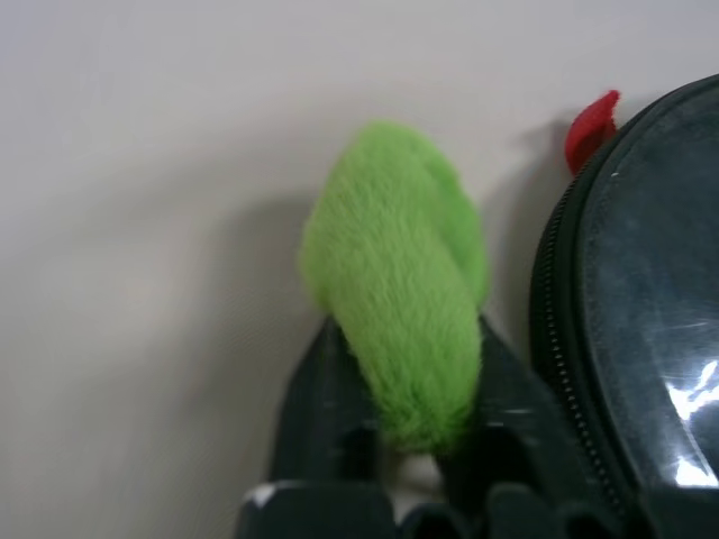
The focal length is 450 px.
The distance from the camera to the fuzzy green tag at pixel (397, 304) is 6.5 cm.
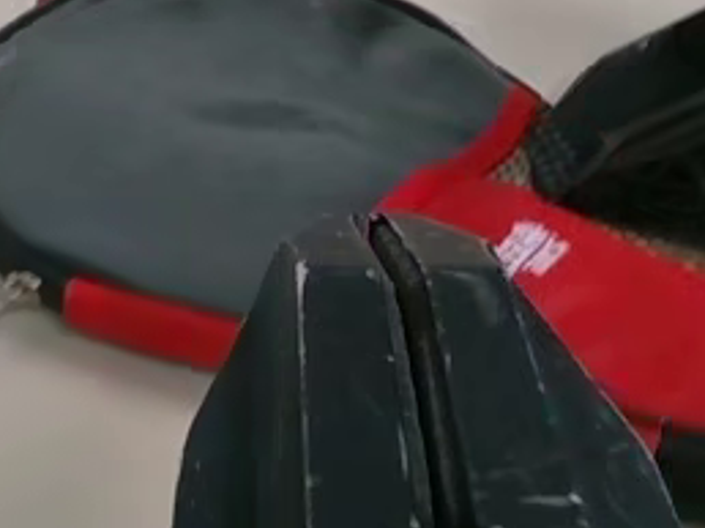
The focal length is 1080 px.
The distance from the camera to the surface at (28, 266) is 28.4 cm.
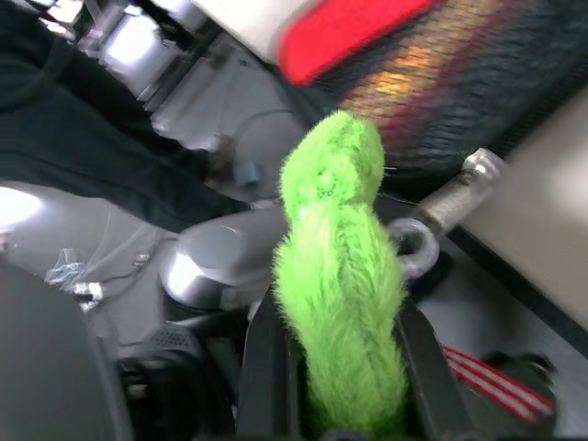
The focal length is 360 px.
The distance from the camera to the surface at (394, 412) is 6.1 cm.
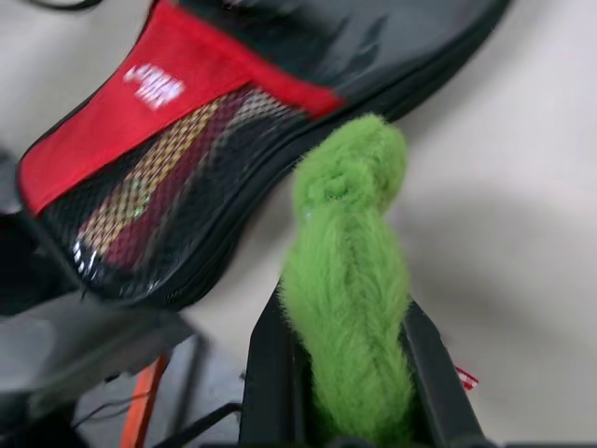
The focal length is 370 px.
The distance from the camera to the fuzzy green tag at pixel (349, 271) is 5.9 cm.
